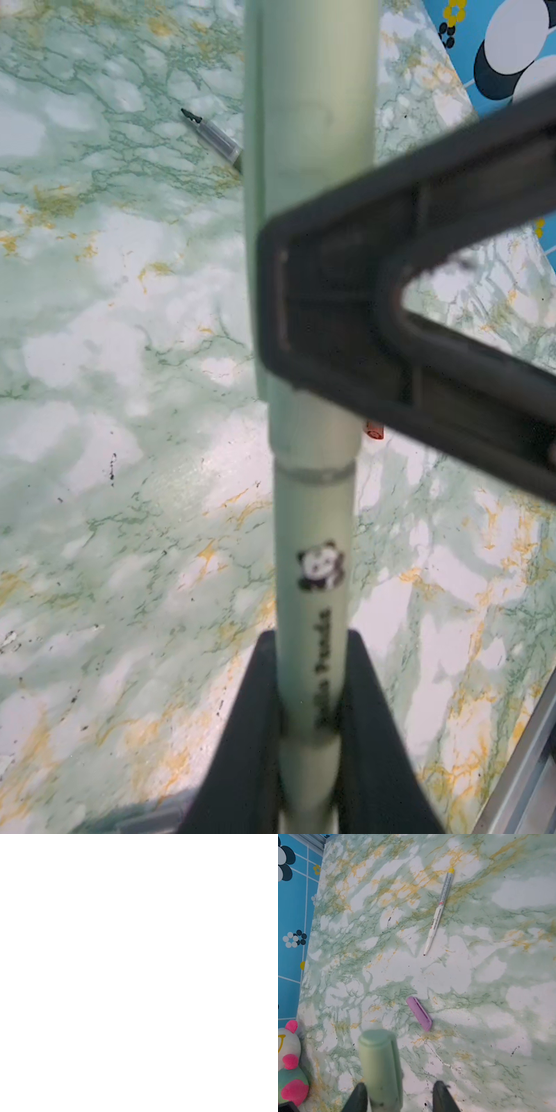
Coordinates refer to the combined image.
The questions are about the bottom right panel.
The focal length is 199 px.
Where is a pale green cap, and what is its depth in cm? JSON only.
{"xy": [380, 1062], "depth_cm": 7.3}
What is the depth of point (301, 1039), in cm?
53.8
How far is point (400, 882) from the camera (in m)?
0.380
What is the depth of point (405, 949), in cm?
35.1
